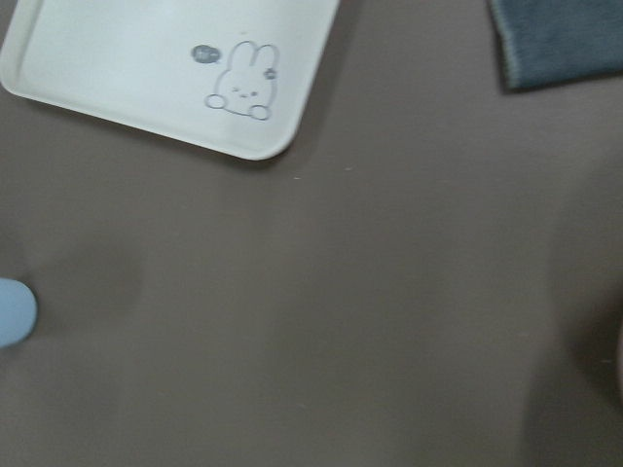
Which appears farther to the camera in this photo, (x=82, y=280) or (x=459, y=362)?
(x=82, y=280)

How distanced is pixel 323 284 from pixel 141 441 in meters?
0.201

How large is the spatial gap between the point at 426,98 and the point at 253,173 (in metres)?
0.149

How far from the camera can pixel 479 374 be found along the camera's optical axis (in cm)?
32.1

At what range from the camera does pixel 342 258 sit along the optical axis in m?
0.349

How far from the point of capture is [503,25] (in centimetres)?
32.9

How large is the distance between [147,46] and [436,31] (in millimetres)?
250

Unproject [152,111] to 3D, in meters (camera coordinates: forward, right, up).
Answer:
(0.395, -0.141, 0.106)

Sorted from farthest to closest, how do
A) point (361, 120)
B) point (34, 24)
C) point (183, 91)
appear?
1. point (34, 24)
2. point (183, 91)
3. point (361, 120)

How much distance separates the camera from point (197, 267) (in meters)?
0.375

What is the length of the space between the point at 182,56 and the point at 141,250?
173 millimetres

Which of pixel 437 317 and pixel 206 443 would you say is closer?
pixel 437 317

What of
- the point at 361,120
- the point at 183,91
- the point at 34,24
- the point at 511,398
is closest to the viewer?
the point at 511,398

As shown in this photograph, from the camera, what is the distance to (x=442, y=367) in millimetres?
327

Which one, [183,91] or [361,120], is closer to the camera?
[361,120]

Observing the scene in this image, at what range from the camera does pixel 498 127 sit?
1.094 feet

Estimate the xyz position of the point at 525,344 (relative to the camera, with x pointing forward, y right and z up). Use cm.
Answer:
(31.6, 14.9, -7.9)

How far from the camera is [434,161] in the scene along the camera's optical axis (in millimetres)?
341

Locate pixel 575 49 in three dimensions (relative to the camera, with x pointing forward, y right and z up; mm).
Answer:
(316, 185, 129)

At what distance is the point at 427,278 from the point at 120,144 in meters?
0.289

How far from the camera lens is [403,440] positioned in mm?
327

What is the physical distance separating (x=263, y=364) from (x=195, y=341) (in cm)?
6.1

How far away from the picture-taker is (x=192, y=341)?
370 mm
